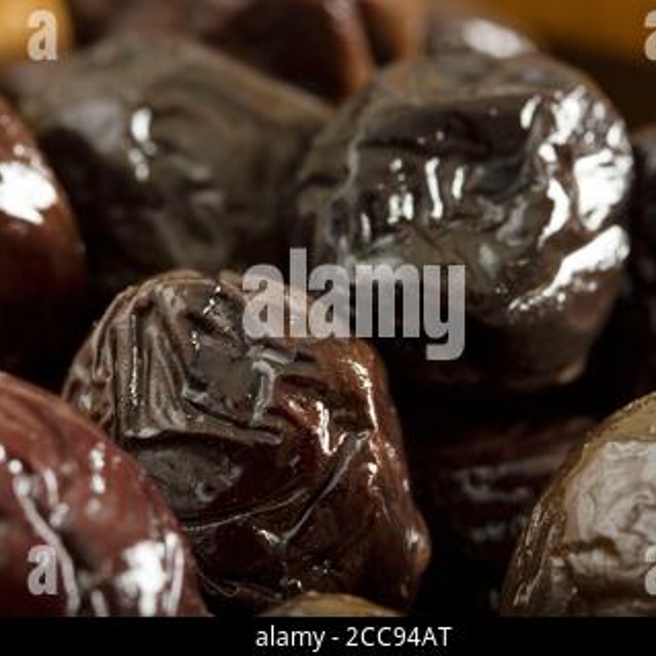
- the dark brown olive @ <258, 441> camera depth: 11 centimeters
